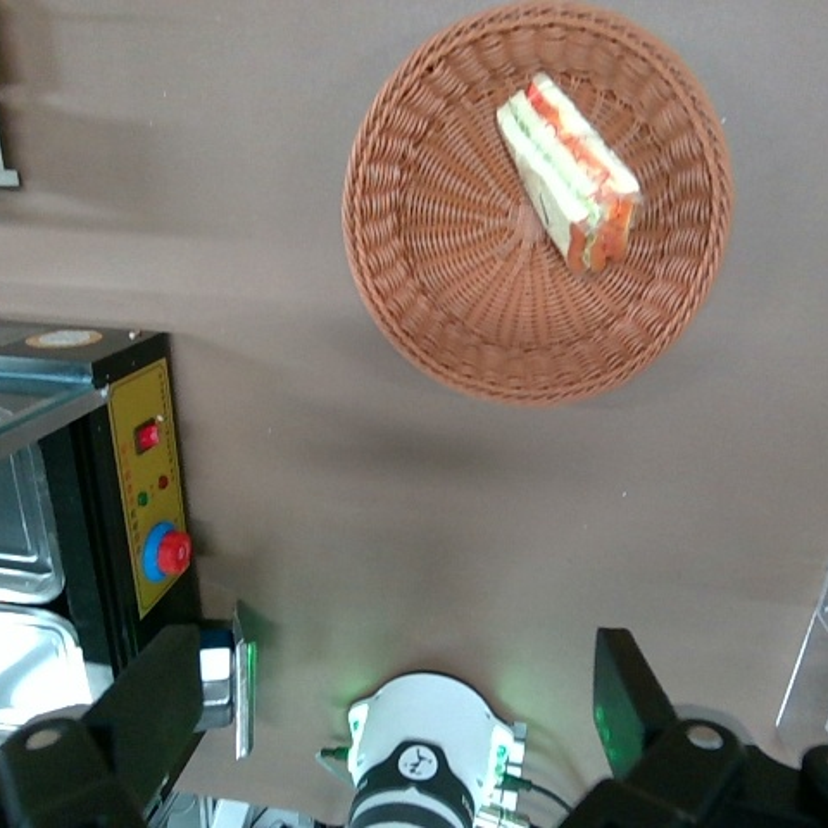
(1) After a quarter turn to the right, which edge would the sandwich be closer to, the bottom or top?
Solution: bottom
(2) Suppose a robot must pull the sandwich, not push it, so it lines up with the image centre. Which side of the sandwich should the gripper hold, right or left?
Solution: left
